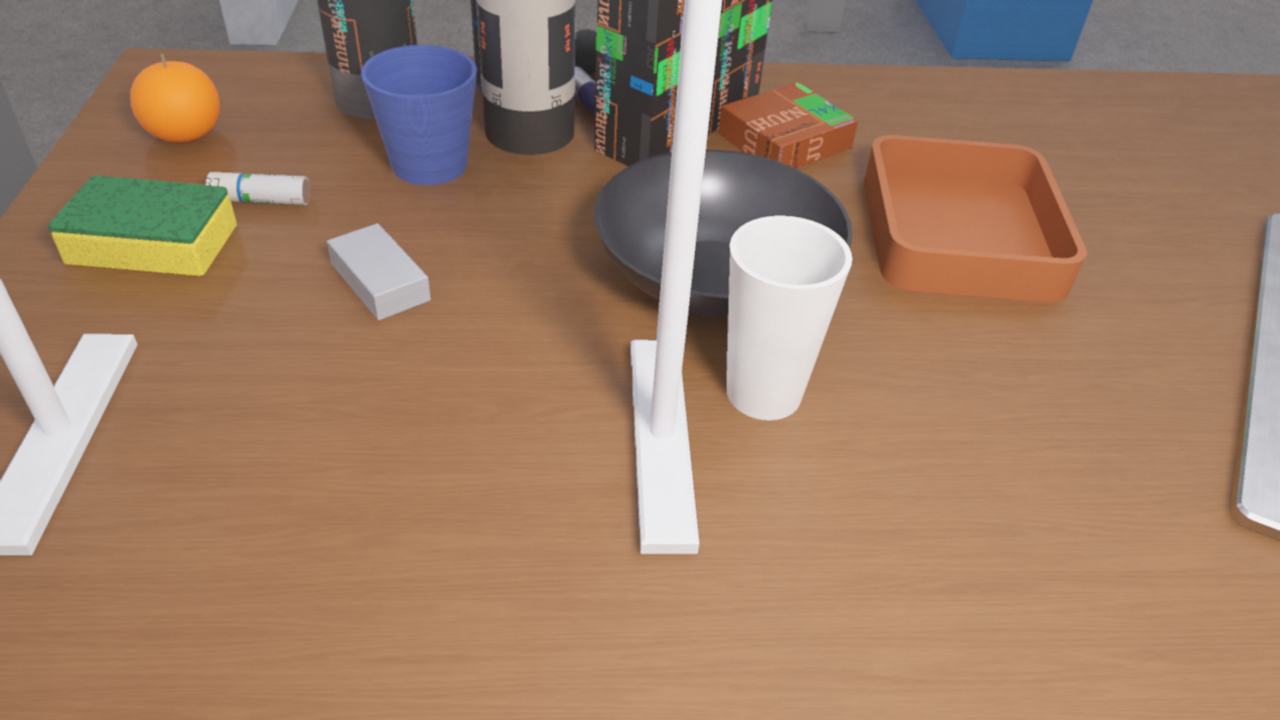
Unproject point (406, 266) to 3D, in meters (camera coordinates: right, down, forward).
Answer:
(-0.156, -0.063, 0.659)

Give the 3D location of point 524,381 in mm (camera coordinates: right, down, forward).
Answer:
(-72, 13, 614)

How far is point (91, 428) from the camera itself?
56.1 cm

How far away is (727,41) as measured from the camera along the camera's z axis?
0.799 m

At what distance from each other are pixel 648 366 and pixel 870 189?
0.277 meters

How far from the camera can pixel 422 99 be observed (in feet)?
2.322

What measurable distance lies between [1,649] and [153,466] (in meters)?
0.119

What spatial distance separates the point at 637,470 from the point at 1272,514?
355 mm

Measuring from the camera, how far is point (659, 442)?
56.5 centimetres

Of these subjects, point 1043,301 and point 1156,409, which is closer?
point 1156,409

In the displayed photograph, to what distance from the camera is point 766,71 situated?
0.942m

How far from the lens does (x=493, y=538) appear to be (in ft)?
1.722

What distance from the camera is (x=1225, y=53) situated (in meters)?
2.514

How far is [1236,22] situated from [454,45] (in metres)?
2.088

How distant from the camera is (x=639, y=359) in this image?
24.26 inches

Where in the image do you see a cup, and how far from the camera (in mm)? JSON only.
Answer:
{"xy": [423, 121], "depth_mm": 723}

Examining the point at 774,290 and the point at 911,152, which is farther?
the point at 911,152

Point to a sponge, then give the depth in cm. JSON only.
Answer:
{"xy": [144, 225], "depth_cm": 65.7}

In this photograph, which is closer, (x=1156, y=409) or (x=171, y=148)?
(x=1156, y=409)
